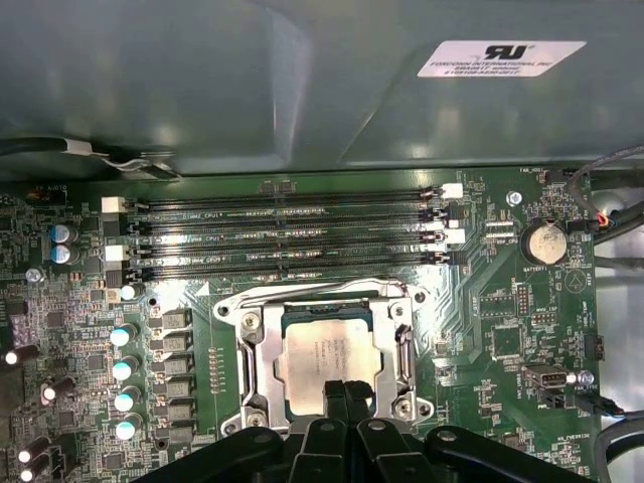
Input: Where along the depth axis is the silver frame cover located at (405, 352), counting from the camera? Give it in meters. Round it.
Output: Roughly 0.19 m.
Input: Estimate how far from the lens the spot at (513, 204) is. Give it in meters. Round it.
Output: Roughly 0.20 m.
Input: Give a pixel on the silvery-beige square cpu, and its distance along the optical axis in meters.
Output: (327, 354), 0.18 m
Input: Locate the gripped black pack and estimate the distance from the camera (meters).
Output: Can't see any gripped black pack.
Input: How far into the scene is the spot at (195, 330), counting from the camera? Give it in meters. Round it.
Output: Roughly 0.19 m.
